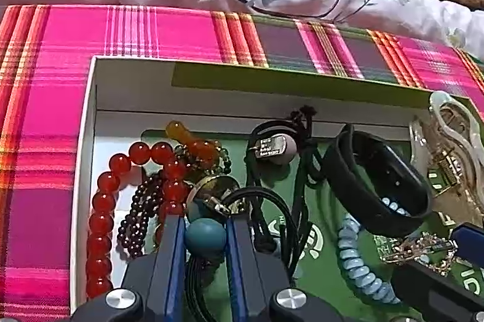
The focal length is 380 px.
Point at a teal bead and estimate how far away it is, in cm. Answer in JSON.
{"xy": [203, 233], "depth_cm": 10.8}
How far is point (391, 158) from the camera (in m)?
0.183
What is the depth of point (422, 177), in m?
0.174
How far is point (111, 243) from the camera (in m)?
0.138
